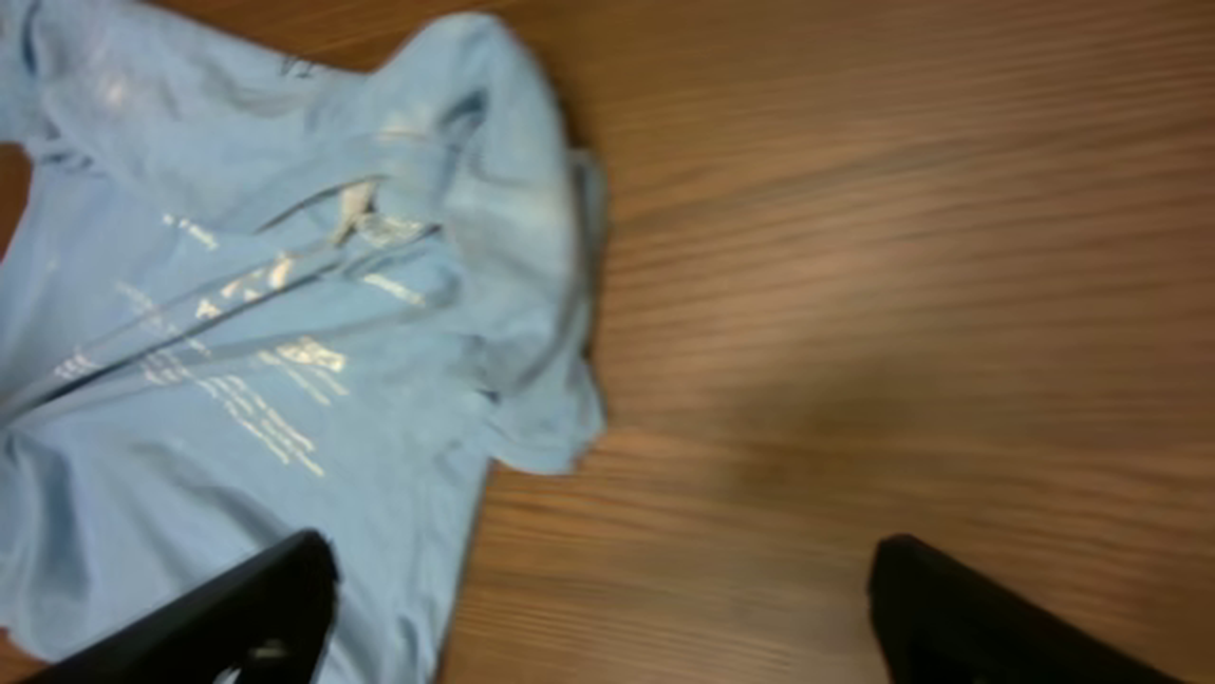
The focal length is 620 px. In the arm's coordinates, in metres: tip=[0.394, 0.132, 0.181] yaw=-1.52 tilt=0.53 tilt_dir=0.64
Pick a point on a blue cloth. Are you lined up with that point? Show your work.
Blue cloth: pixel (297, 266)
Going straight down, the gripper lands at: (735, 420)
Error right in the picture ≈ -0.249 m
Error up in the picture ≈ 0.078 m
Picture right, in the arm's axes = (cos(yaw), sin(yaw)) = (cos(-1.52), sin(-1.52)) = (0.051, -0.999)
Picture up, in the arm's axes = (-sin(yaw), cos(yaw)) = (0.999, 0.051)
Move = error right * picture right + error up * picture up = -0.249 * (0.051, -0.999) + 0.078 * (0.999, 0.051) = (0.065, 0.253) m
Goal = tip + move = (0.394, 0.132) + (0.065, 0.253) = (0.459, 0.385) m
Length of the move = sqrt(0.065^2 + 0.253^2) = 0.261 m
Lined up (within 0.02 m)? 0.261 >= 0.02, so no
